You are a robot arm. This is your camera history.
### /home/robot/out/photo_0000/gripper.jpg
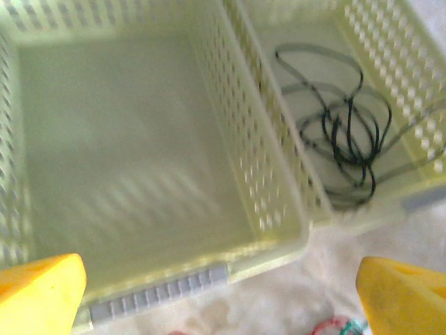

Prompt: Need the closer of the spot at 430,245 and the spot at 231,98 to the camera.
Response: spot at 231,98

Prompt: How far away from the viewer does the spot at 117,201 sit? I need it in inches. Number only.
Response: 9.8

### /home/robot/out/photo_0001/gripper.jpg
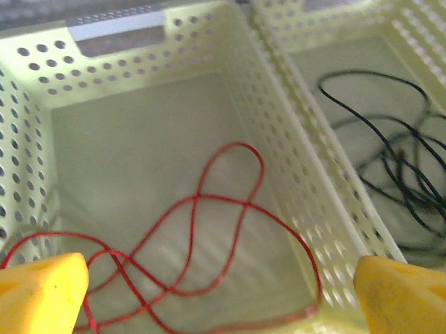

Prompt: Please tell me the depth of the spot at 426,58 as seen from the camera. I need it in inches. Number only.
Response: 12.1

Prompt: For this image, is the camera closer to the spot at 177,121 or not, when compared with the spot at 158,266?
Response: No.

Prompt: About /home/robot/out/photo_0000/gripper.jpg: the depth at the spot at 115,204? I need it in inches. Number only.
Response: 9.7

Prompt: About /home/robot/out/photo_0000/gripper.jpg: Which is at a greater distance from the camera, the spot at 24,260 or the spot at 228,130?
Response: spot at 228,130

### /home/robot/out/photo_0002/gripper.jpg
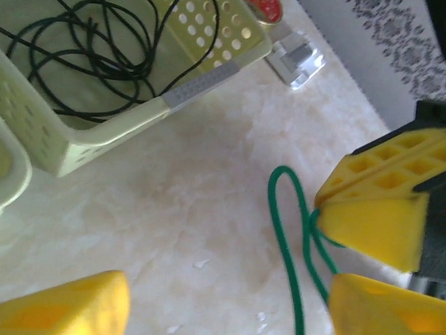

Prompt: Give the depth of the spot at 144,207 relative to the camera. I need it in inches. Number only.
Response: 9.8

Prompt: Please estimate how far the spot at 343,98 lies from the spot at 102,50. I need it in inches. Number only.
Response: 14.3

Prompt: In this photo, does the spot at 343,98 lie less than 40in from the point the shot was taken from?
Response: Yes.

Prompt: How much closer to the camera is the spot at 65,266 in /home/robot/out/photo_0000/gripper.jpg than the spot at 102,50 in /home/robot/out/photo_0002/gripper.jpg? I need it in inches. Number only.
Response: 7.7

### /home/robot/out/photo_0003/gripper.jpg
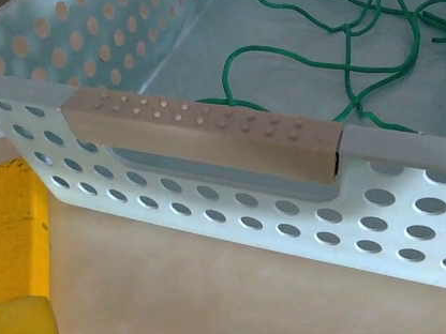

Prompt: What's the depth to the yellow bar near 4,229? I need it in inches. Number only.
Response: 7.4

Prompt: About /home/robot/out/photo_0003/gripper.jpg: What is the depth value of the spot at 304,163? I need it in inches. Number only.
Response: 4.2

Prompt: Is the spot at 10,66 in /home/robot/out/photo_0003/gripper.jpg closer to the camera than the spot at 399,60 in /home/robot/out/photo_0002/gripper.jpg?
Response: Yes.

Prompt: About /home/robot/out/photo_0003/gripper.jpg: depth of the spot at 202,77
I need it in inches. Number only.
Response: 10.5

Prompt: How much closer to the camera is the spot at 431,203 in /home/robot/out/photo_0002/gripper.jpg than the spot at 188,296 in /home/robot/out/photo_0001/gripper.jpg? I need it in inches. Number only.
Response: 4.4

